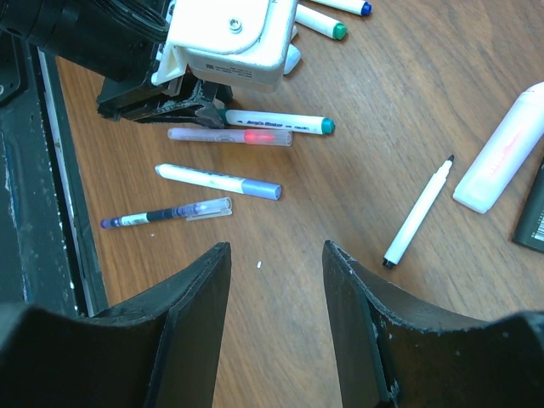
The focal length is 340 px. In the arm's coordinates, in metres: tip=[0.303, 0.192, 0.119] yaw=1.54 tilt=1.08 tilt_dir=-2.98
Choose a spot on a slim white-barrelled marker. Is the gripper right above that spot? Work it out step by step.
Slim white-barrelled marker: pixel (392, 258)
Spot straight below the gripper: (326, 256)
Gap right in the picture ~ 0.046 m
Gap up in the picture ~ -0.003 m
Picture right, in the arm's axes = (cos(yaw), sin(yaw)) = (cos(1.54), sin(1.54)) = (0.031, 1.000)
Picture up, in the arm's axes = (-sin(yaw), cos(yaw)) = (-1.000, 0.031)
Move = gap right * picture right + gap up * picture up = 0.046 * (0.031, 1.000) + (-0.003) * (-1.000, 0.031) = (0.004, 0.046) m
Target = tip + move = (0.303, 0.192) + (0.004, 0.046) = (0.307, 0.238) m
Distance to move = sqrt(0.004**2 + 0.046**2) = 0.046 m
Lined up (within 0.02 m)? 0.046 >= 0.02, so no
